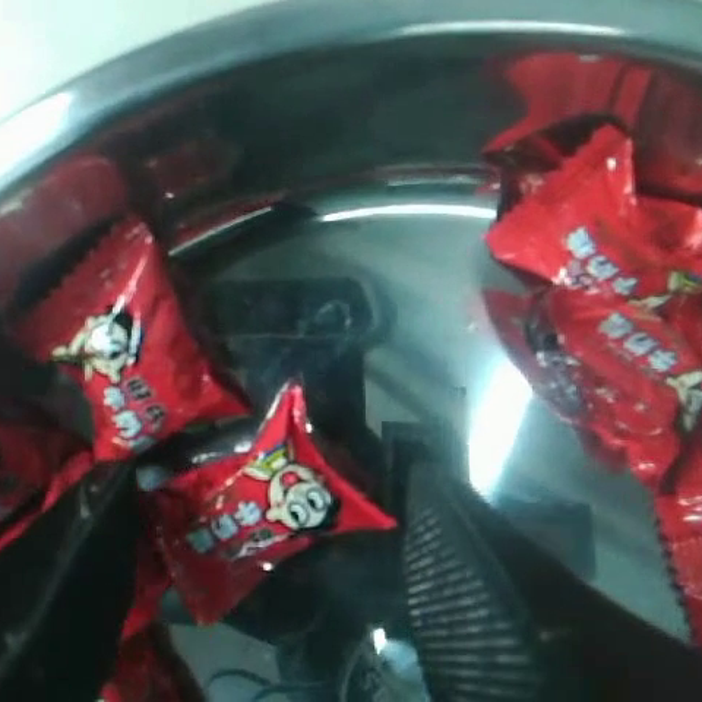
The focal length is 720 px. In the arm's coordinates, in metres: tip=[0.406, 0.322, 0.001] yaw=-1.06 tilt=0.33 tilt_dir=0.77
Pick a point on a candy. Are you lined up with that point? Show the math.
Candy: pixel (111, 325)
Spot straight below the gripper: (274, 512)
Gap right in the picture ≈ -0.026 m
Gap up in the picture ≈ 0.031 m
Picture right, in the arm's axes = (cos(yaw), sin(yaw)) = (cos(-1.06), sin(-1.06)) = (0.489, -0.872)
Picture up, in the arm's axes = (-sin(yaw), cos(yaw)) = (0.872, 0.489)
Move = gap right × picture right + gap up × picture up = -0.026 × (0.489, -0.872) + 0.031 × (0.872, 0.489) = (0.014, 0.038) m
Target = tip + move = (0.406, 0.322) + (0.014, 0.038) = (0.420, 0.360) m
Distance to move = √(0.014² + 0.038²) = 0.040 m
Lined up (within 0.02 m)? 0.040 ≥ 0.02, so no
